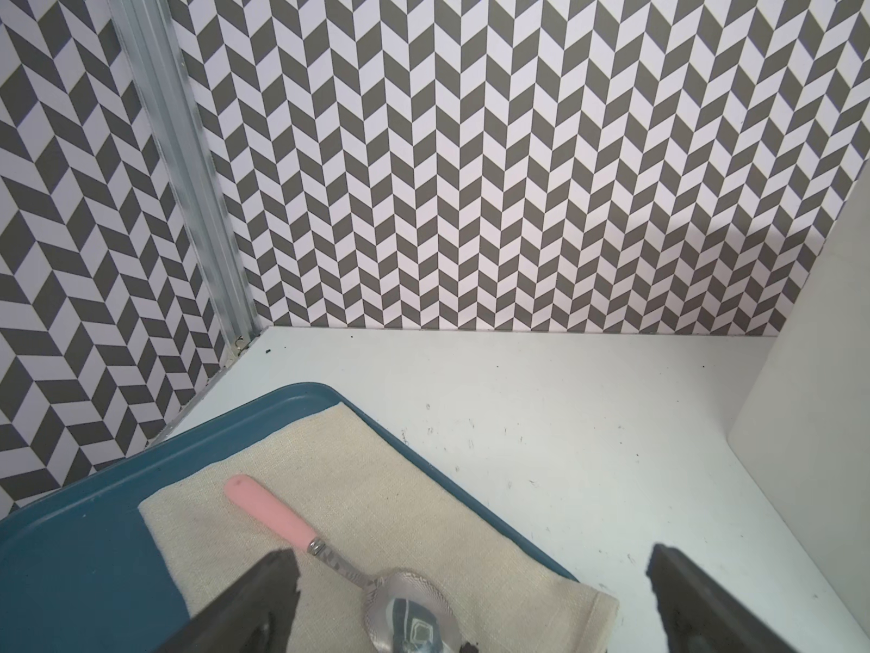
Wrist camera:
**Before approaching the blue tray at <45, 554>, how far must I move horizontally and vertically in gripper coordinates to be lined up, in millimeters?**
It's 255 millimeters to the left and 116 millimeters down in the gripper's frame.

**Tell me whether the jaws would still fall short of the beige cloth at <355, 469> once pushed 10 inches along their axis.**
no

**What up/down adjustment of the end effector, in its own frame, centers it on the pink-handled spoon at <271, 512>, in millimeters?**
It's 107 millimeters down in the gripper's frame.

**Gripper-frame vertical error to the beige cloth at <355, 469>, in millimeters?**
The gripper should go 109 millimeters down.

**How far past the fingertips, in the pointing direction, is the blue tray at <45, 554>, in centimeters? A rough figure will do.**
Close to 9 centimeters.

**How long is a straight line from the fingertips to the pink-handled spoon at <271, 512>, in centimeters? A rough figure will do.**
19 centimeters.

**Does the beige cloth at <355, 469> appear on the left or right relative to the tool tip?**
Looks like left.

